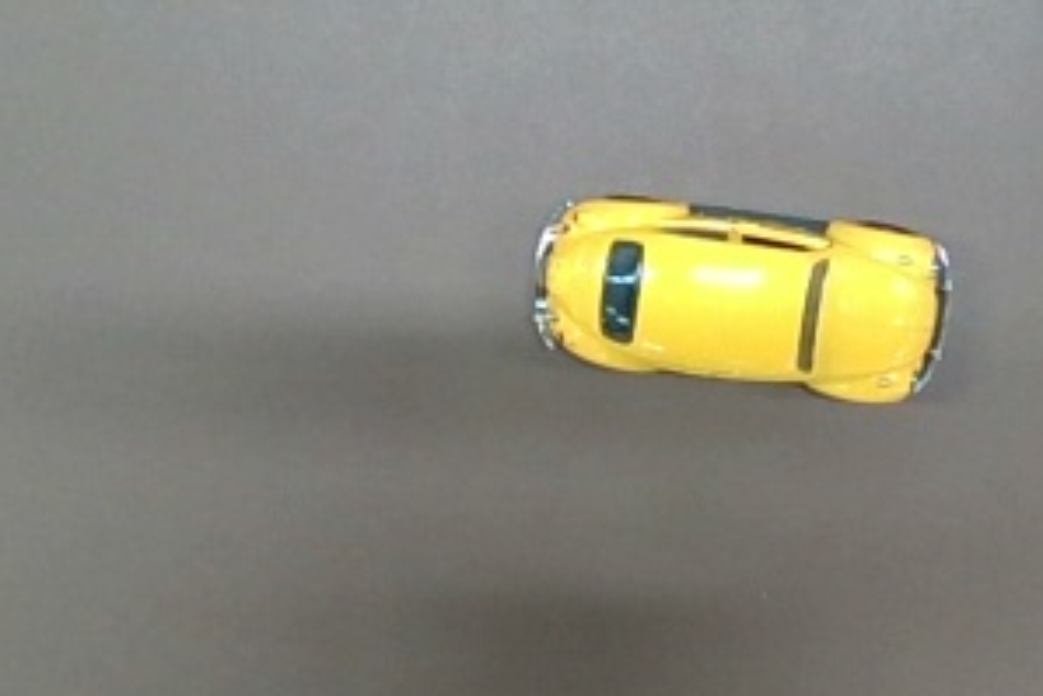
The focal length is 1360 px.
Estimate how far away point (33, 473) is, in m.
0.386
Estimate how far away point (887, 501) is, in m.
0.391
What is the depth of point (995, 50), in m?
0.366
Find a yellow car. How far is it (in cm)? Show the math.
Pixel: (649, 285)
Opposite edges: (537, 277), (944, 320)
Span in the image = √((944 − 537)² + (320 − 277)²) = 409 px
Actual span ≈ 11.0 cm
Distance = focal length × actual span / span in the image = 1360 × 11.0 / 409 = 36.6 cm
